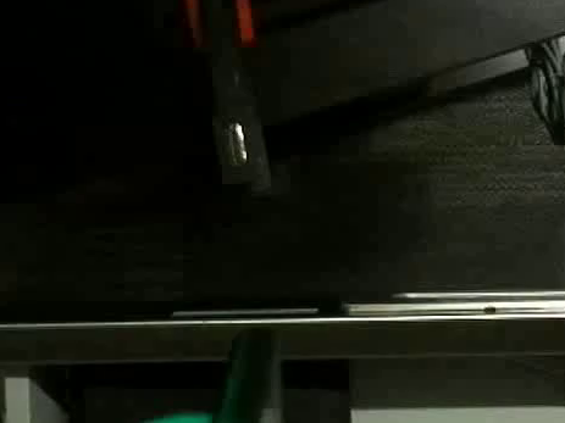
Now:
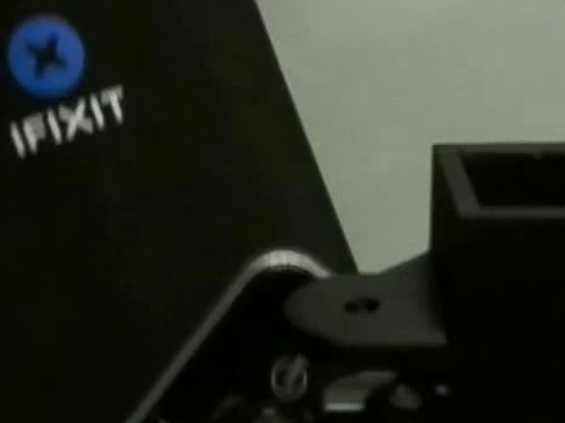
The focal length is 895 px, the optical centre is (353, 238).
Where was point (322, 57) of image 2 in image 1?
out of view
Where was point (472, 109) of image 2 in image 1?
out of view
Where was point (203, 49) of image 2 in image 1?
out of view
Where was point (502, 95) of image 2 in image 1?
out of view
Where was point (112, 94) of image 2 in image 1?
out of view
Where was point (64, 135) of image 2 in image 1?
out of view
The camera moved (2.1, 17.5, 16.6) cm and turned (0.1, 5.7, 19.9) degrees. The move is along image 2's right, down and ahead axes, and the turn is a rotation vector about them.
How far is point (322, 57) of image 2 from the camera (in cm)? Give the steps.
In image 1: out of view, so can't triangulate
Estimated depth ≈ 29.7 cm
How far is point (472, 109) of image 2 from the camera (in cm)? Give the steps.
In image 1: out of view, so can't triangulate
Estimated depth ≈ 30.0 cm
